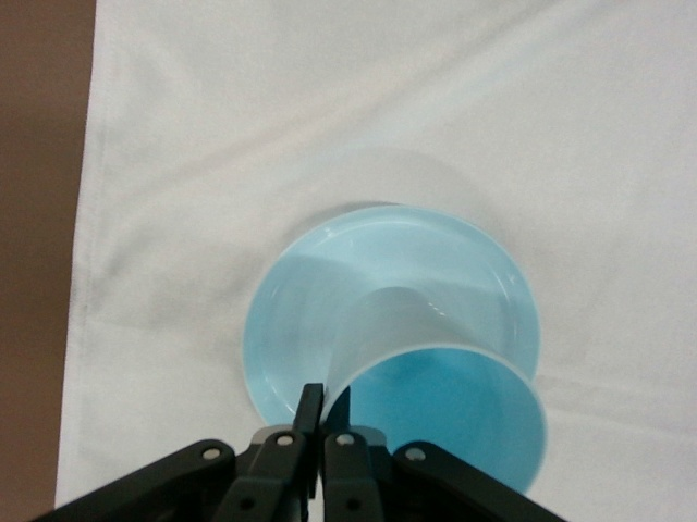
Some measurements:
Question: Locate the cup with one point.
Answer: <436, 381>

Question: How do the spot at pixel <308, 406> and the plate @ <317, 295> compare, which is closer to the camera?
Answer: the spot at pixel <308, 406>

